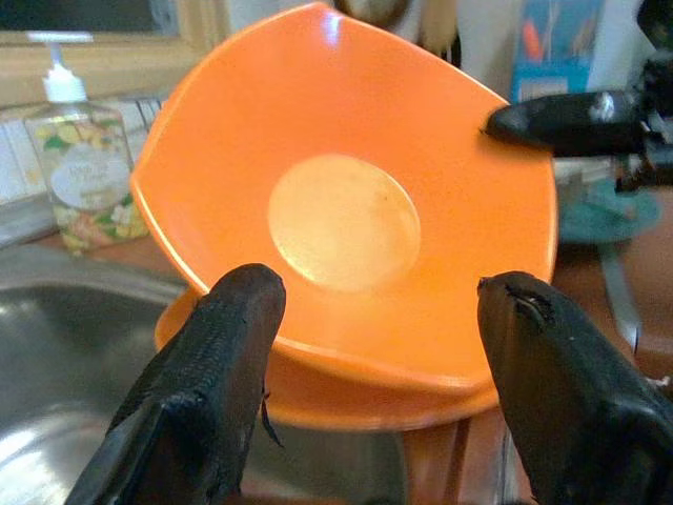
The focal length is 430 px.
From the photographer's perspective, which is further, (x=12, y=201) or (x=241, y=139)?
(x=12, y=201)

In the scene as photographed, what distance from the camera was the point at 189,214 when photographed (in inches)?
7.27

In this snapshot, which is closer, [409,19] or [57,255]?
[57,255]

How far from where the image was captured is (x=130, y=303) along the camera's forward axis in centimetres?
32.8

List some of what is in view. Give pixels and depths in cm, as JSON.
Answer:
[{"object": "bowl", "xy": [347, 210], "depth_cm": 25.5}]

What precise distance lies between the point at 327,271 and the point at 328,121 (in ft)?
0.307

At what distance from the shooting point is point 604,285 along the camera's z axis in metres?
0.325

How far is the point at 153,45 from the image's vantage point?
0.606 m

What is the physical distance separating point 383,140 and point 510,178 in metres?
0.080

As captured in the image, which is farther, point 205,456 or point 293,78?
point 293,78

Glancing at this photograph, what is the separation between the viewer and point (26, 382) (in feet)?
1.154

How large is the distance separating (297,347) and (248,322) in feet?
0.237

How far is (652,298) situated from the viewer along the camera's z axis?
0.311 m

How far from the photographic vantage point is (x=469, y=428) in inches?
7.92

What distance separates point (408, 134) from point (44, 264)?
1.060 feet

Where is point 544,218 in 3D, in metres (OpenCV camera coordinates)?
(0.108, -0.019, 0.227)

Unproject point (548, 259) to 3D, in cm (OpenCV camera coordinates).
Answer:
(10.4, 0.3, 21.4)

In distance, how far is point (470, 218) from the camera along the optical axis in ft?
0.830
